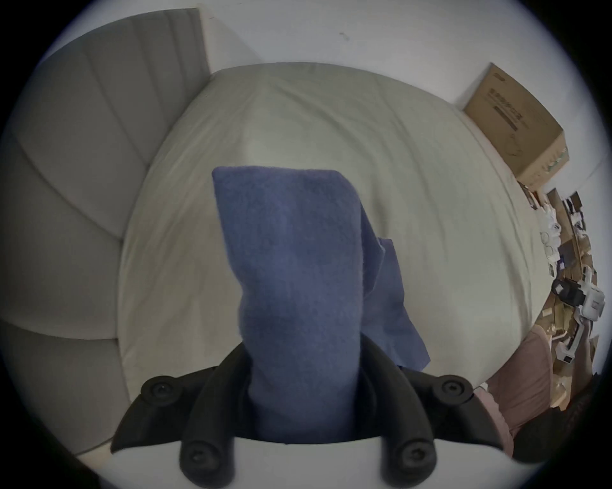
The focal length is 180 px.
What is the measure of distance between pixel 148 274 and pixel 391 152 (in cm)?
46.2

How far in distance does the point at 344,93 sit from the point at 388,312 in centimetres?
56.1

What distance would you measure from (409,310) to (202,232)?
0.288m

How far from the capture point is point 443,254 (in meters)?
0.234

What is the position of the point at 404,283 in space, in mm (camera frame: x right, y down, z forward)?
(129, 50, 212)

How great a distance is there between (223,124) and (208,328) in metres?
0.379

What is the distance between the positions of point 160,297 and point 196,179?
185 millimetres

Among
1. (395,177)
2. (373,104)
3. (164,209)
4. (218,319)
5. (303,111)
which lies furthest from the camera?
(373,104)

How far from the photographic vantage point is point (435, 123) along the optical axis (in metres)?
0.416

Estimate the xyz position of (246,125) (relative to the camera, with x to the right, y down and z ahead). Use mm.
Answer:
(-120, -243, 301)

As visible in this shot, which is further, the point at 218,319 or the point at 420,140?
the point at 420,140

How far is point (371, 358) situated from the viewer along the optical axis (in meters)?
0.067

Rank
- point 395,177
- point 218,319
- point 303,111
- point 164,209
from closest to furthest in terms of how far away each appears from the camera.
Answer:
point 218,319, point 164,209, point 395,177, point 303,111

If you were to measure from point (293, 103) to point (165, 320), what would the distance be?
48.4 cm

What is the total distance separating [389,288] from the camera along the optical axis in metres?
0.204

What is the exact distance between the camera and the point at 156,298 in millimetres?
174

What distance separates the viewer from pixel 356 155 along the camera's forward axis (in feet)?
0.943

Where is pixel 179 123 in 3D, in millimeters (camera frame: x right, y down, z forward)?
(-312, -301, 308)

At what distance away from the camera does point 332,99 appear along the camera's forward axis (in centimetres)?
36.9

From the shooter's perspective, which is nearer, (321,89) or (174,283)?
(174,283)

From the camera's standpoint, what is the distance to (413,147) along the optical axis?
32.4cm

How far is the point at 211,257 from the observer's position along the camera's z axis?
20.4 cm

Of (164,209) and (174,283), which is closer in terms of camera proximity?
(174,283)
